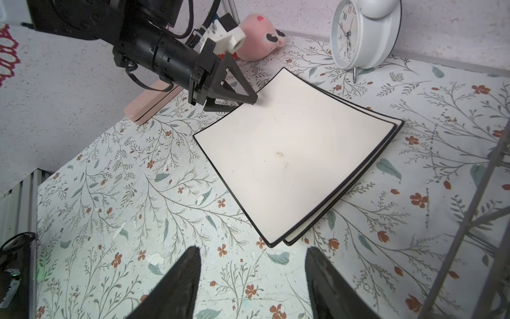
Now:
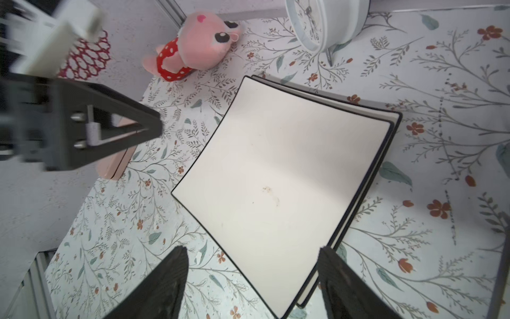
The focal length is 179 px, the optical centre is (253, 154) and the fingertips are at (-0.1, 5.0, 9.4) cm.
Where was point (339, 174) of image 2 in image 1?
[343, 155]
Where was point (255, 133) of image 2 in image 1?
[279, 112]
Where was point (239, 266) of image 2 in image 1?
[241, 203]
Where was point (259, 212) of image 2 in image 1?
[268, 170]
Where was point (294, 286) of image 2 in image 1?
[286, 225]
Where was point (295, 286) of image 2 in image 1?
[286, 225]
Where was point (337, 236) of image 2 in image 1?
[328, 201]
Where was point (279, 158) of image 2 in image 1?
[296, 134]
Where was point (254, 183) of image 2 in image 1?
[269, 147]
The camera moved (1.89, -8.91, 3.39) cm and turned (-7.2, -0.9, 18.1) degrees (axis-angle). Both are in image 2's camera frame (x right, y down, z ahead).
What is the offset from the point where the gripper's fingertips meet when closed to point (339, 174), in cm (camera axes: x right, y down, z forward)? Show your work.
Match in image 1: (343, 155)
Lens distortion: small
Corrected for the turn = (343, 155) rotated by (7.2, 0.9, -18.1) degrees = (340, 103)
Disparity in y = 103 - 174 = -71 px
Pixels from centre = 103 - 154 = -51 px
Depth = (focal length * move down - pixels from centre * move ahead) / disparity = (179 * (-8.91) - (-51) * 3.39) / (-71) = (-1594.89 - (-172.89)) / (-71) = -1422 / (-71) = 20.0 cm
Right of the camera: about 9.7 cm
Down from the camera: about 2.1 cm
From the fingertips = (right, down, depth) - fingertips = (9.7, 2.1, 20.0) - (-0.1, 5.0, 9.4) = (9.8, -2.9, 10.6) cm
Between the fingers? no
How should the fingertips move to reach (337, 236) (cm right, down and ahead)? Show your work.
Match in image 1: (328, 201)
Lens distortion: small
Corrected for the turn = (328, 201) rotated by (7.2, 0.9, -18.1) degrees = (337, 153)
Disparity in y = 153 - 236 = -83 px
Pixels from centre = 153 - 154 = -1 px
Depth = (focal length * move down - pixels from centre * move ahead) / disparity = (179 * (-8.91) - (-1) * 3.39) / (-83) = (-1594.89 - (-3.39)) / (-83) = -1591.5 / (-83) = 19.2 cm
Right of the camera: about 9.0 cm
Down from the camera: about 8.2 cm
From the fingertips = (right, down, depth) - fingertips = (9.0, 8.2, 19.2) - (-0.1, 5.0, 9.4) = (9.1, 3.2, 9.8) cm
Between the fingers? no
